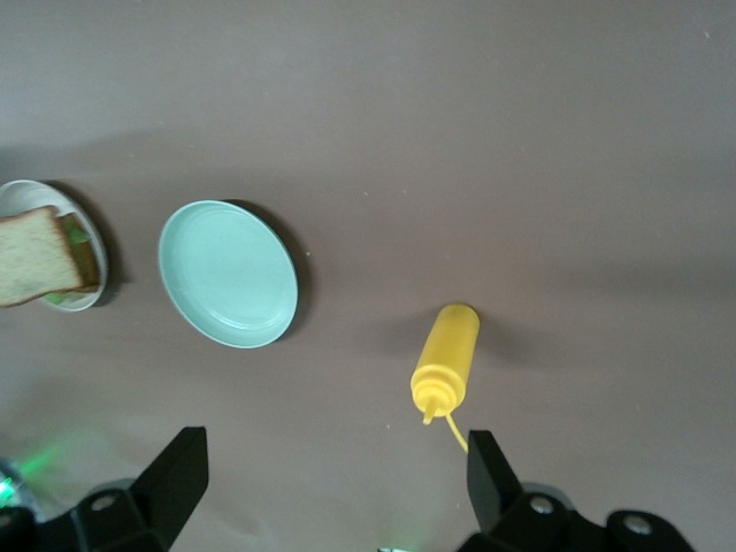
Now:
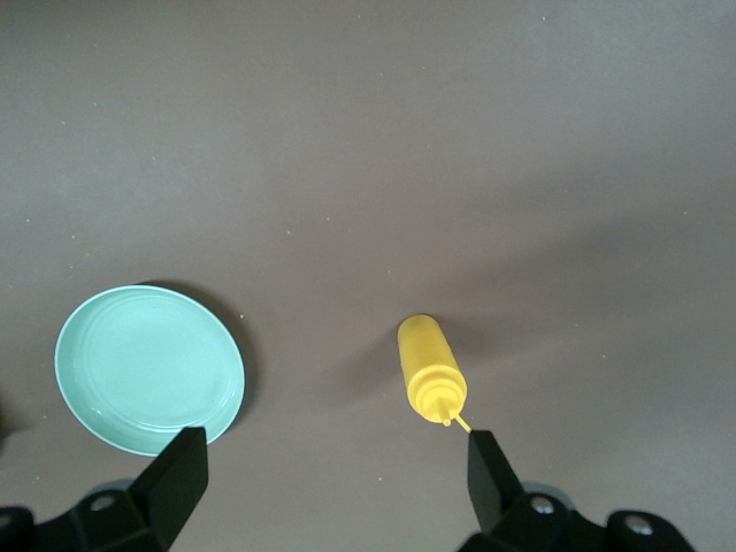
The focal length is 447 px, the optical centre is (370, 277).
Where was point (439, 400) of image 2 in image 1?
[432, 398]
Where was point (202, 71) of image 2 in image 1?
[325, 21]
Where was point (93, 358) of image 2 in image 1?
[188, 249]
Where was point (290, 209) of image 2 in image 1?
[372, 173]
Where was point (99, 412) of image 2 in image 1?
[184, 292]
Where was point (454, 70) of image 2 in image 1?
[576, 75]
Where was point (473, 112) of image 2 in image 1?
[581, 124]
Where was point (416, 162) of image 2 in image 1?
[505, 161]
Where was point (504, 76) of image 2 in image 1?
[630, 93]
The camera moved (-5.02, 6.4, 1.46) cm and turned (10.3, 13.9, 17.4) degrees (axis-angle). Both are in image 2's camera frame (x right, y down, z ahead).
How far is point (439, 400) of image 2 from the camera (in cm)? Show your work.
Match in image 1: (432, 398)
Lens distortion: small
Corrected for the turn = (432, 398) rotated by (-10.3, -13.9, -17.4) degrees = (373, 477)
Disparity in y = 477 - 400 = 77 px
Pixels from centre = 477 - 277 = 200 px
Depth = (focal length * move down - pixels from centre * move ahead) / disparity = (447 * 6.4 - 200 * 1.46) / 77 = (2860.8 - 292) / 77 = 2568.8 / 77 = 33.4 cm
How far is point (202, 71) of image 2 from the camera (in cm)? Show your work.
Match in image 1: (325, 21)
Lens distortion: small
Corrected for the turn = (325, 21) rotated by (-10.3, -13.9, -17.4) degrees = (156, 144)
Disparity in y = 144 - 71 = 73 px
Pixels from centre = 144 - 277 = -133 px
Depth = (focal length * move down - pixels from centre * move ahead) / disparity = (447 * 6.4 - (-133) * 1.46) / 73 = (2860.8 - (-194.18)) / 73 = 3054.98 / 73 = 41.8 cm
